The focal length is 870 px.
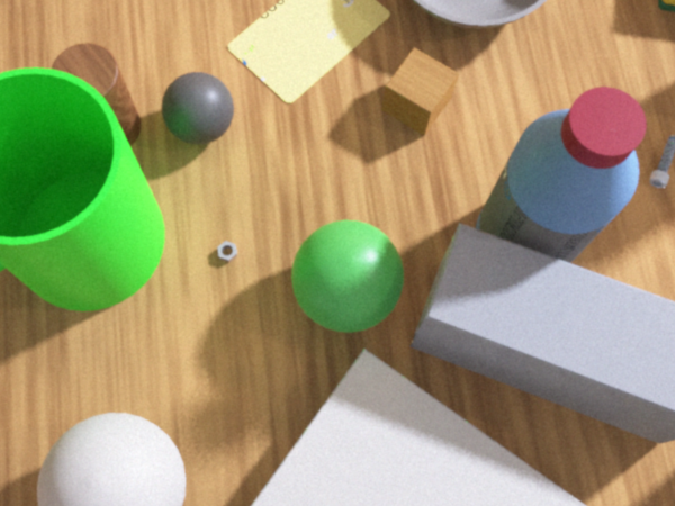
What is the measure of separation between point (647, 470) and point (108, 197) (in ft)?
0.970

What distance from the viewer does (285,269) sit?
0.469 m

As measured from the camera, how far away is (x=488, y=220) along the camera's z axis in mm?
441

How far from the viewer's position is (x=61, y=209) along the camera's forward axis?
0.472 m

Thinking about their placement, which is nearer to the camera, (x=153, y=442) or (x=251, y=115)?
(x=153, y=442)

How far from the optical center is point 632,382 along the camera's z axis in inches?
15.27

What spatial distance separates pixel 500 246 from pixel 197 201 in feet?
0.566

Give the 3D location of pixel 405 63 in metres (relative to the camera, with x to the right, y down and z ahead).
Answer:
(0.037, -0.104, 0.476)

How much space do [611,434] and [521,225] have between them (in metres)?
0.126

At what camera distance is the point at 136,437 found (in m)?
0.385

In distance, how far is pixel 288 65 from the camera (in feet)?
1.661

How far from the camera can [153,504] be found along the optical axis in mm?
378

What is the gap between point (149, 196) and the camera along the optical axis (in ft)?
1.408

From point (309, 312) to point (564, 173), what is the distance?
0.461 feet

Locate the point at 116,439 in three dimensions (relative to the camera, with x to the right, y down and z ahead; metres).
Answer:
(-0.097, 0.082, 0.381)

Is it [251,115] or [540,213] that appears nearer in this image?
[540,213]

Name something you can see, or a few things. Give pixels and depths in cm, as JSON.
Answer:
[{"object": "block", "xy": [577, 337], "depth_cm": 39.3}, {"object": "ball", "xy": [348, 276], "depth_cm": 41.1}]
